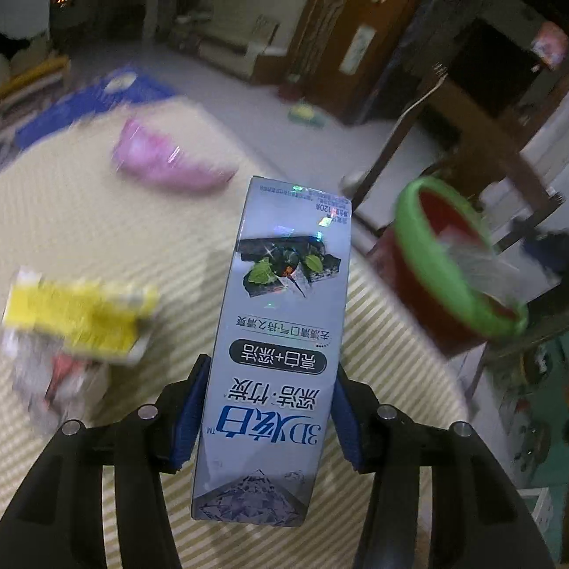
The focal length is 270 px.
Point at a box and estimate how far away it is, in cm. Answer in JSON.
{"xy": [281, 342], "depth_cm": 9.8}
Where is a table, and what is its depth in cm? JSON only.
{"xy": [49, 245], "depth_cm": 19.0}
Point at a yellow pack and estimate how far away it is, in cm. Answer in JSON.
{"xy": [79, 315], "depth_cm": 13.6}
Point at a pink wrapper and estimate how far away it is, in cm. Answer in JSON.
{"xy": [167, 157], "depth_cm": 21.7}
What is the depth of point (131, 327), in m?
0.15
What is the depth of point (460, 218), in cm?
33.8
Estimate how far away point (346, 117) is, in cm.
183.6
